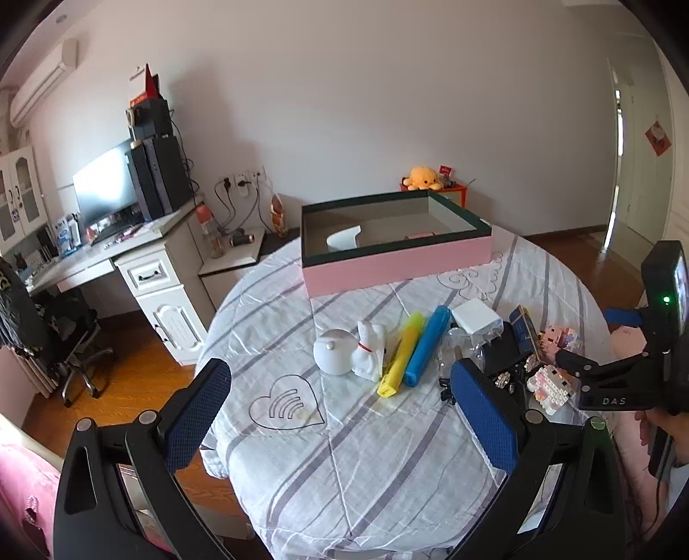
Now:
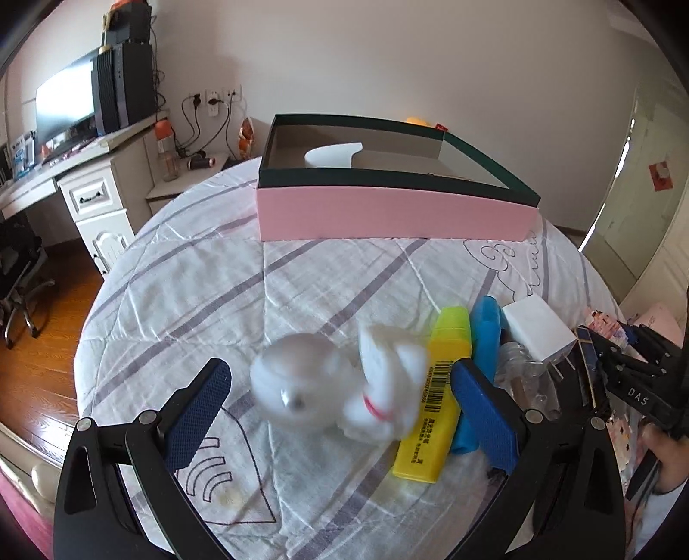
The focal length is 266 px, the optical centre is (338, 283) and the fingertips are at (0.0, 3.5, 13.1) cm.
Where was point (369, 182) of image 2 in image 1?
[369, 253]
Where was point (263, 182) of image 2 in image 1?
[305, 264]
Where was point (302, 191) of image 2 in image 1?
[329, 266]
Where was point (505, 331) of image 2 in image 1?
[454, 323]
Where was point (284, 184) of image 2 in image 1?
[317, 263]
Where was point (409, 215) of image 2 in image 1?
[397, 267]
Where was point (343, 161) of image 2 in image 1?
[351, 242]
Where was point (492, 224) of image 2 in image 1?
[458, 258]
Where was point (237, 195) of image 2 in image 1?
[287, 271]
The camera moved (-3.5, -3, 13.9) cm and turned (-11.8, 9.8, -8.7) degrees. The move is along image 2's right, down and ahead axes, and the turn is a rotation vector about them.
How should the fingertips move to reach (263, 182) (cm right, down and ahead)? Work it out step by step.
Same point in image 1: (305, 264)
Lens distortion: too large to triangulate
Depth: about 17.0 cm
Right of the camera: about -5.2 cm
Down from the camera: about -7.0 cm
Offset = (right, down, depth) - fingertips = (-5.2, -7.0, 17.0) - (0.0, 3.5, 13.1) = (-5.2, -10.5, 3.9) cm
Between the fingers? no
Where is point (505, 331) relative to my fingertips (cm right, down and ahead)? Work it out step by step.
Same point in image 1: (454, 323)
Lens distortion: too large to triangulate
Depth: about 14.4 cm
Right of the camera: about 10.7 cm
Down from the camera: about 3.1 cm
Offset = (right, down, depth) - fingertips = (10.7, 3.1, 14.4) - (0.0, 3.5, 13.1) = (10.7, -0.4, 1.3) cm
Between the fingers? no
